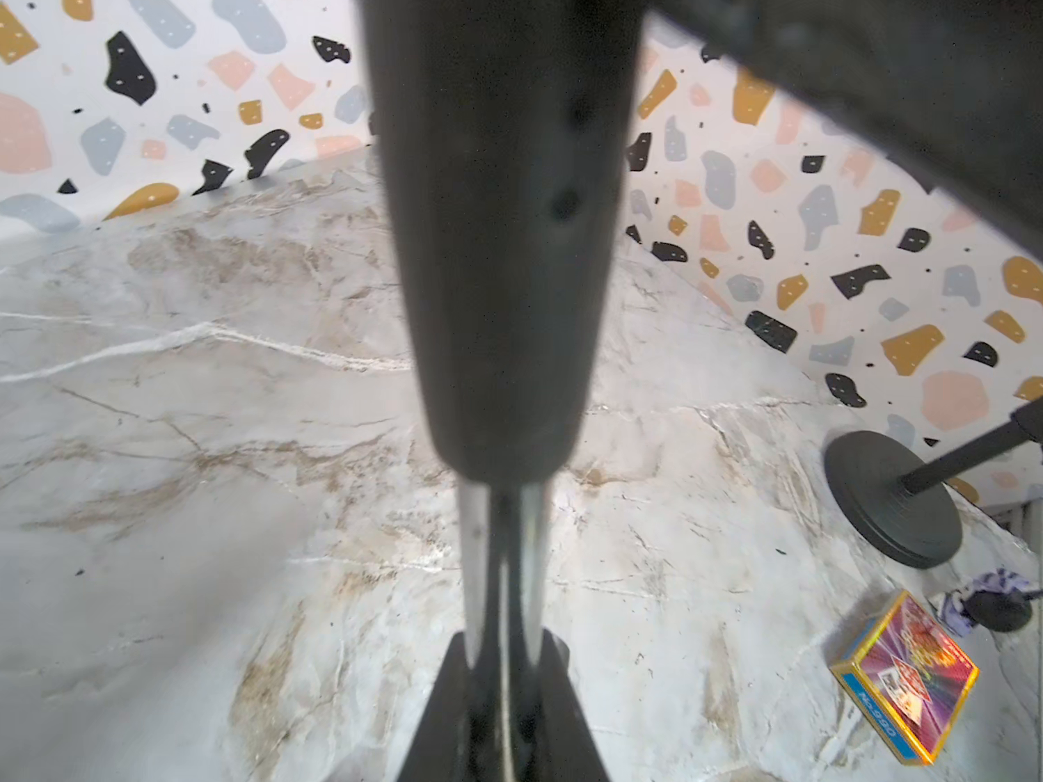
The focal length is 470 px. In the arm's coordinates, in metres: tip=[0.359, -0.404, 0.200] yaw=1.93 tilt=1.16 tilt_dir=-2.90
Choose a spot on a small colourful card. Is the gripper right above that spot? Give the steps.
Small colourful card: pixel (905, 672)
Going straight down, the gripper lands at: (405, 736)
Offset right in the image ≈ 0.316 m
Offset up in the image ≈ 0.034 m
Image right, in the arm's axes = (cos(yaw), sin(yaw)) = (cos(1.93), sin(1.93)) = (-0.352, 0.936)
Image up, in the arm's axes = (-sin(yaw), cos(yaw)) = (-0.936, -0.352)
Move = offset right * image right + offset up * image up = 0.316 * (-0.352, 0.936) + 0.034 * (-0.936, -0.352) = (-0.143, 0.284) m
New position = tip + move = (0.359, -0.404) + (-0.143, 0.284) = (0.216, -0.120) m
Distance to move = sqrt((-0.143)^2 + 0.284^2) = 0.318 m
Lined up (within 0.02 m)? 0.318 >= 0.02, so no
